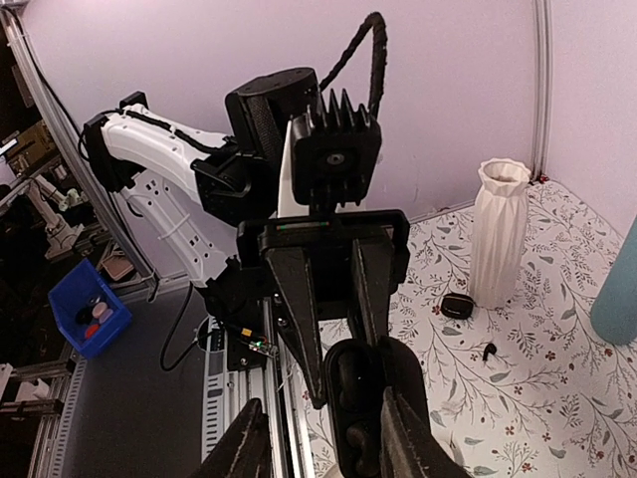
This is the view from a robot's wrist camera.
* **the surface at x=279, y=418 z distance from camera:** 46 cm.
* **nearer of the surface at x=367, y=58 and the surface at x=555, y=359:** The surface at x=555, y=359.
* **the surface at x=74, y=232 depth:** 110 cm.
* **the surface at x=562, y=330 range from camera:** 43 cm.
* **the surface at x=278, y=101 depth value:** 21 cm.
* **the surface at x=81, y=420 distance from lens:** 50 cm.
